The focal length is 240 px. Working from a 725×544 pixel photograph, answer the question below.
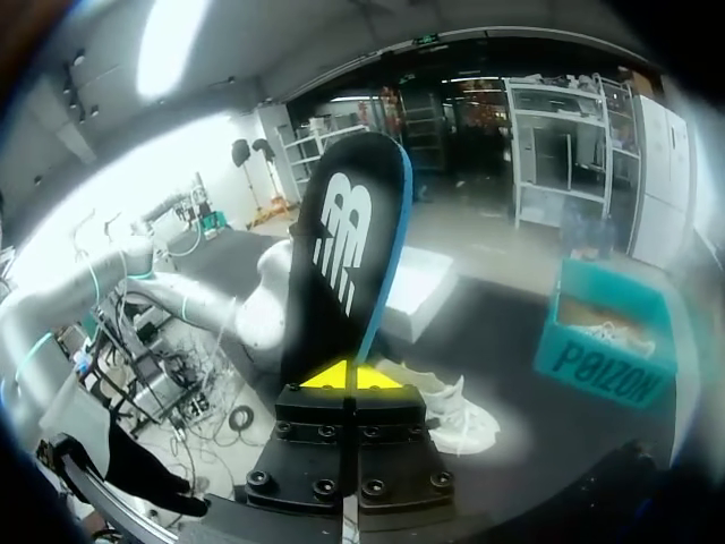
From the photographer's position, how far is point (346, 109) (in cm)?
441.4

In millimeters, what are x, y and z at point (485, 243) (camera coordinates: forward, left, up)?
(2308, -1412, 328)

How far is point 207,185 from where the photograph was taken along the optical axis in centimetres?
356.9

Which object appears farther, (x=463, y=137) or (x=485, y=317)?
(x=463, y=137)

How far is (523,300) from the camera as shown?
0.590m

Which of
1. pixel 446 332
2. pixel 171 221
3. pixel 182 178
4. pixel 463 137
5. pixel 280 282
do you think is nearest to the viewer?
pixel 280 282

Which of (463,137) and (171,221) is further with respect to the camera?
(463,137)

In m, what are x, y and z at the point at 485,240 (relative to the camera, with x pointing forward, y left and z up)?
(2.336, -1.431, 0.357)

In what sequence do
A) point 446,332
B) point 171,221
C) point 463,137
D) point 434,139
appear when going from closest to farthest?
1. point 446,332
2. point 171,221
3. point 463,137
4. point 434,139

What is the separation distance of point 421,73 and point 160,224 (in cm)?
569.1

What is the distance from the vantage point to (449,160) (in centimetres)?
421.9

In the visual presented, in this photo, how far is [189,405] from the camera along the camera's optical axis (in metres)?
1.298

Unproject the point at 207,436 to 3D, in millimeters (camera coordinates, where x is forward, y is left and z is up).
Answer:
(1108, 999, -1109)

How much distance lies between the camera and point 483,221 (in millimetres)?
2719

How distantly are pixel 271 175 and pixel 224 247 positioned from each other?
3.364m

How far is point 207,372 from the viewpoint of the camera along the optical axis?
1.565 metres

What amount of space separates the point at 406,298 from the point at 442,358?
17.8 cm

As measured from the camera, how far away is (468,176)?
4.094 m

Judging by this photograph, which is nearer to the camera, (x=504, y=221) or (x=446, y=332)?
(x=446, y=332)

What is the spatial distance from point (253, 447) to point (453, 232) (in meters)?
2.820

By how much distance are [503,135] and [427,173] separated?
1.884m

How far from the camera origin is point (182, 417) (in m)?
1.223

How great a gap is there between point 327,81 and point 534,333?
483.4cm
